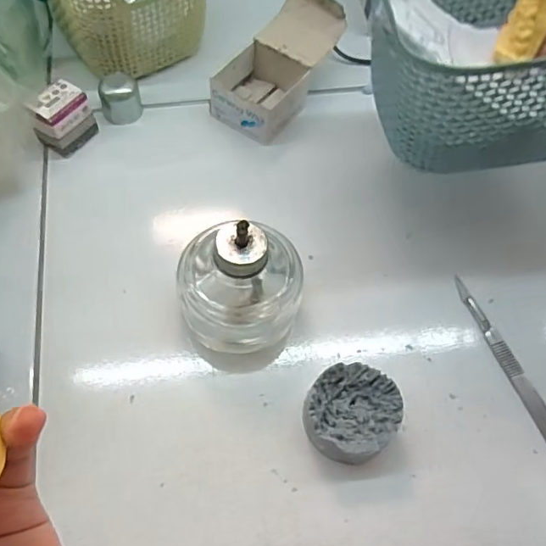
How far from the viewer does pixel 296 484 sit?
0.282m

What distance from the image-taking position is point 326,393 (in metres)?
0.294

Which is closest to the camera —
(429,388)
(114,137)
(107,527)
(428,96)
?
(107,527)

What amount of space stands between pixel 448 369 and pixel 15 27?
36.2 centimetres

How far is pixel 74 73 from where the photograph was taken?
16.93 inches

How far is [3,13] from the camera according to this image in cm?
34.7

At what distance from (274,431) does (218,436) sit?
0.033 m

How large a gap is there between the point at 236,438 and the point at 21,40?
11.97 inches

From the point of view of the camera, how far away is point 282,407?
0.991ft

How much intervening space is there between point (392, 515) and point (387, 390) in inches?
2.68

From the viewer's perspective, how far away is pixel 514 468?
0.977 ft

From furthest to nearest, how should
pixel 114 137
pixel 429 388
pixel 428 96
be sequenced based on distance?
1. pixel 114 137
2. pixel 429 388
3. pixel 428 96

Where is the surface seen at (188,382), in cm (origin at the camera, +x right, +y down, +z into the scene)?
(-5.1, 6.7, 30.7)

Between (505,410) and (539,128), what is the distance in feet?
0.527

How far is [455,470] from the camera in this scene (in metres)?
0.294

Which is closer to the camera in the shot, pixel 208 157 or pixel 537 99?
pixel 537 99

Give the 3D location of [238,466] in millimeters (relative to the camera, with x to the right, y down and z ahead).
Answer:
(-19, 109, 283)

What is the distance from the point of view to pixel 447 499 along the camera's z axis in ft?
0.936

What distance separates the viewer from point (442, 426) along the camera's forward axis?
1.005 ft

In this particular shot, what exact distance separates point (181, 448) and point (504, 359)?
20.6 centimetres

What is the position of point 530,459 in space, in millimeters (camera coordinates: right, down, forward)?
(147, 108, 301)

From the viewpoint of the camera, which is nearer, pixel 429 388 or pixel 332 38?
pixel 429 388

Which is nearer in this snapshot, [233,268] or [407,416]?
[233,268]
